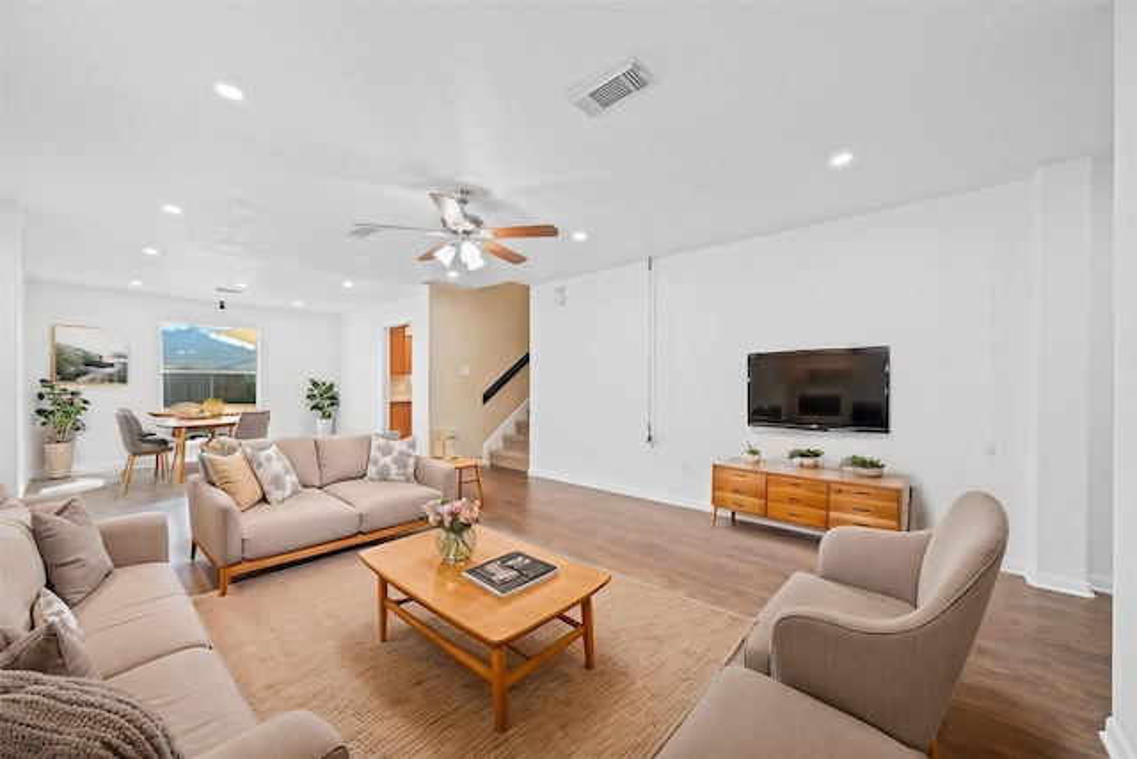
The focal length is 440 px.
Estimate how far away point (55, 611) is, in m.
1.442
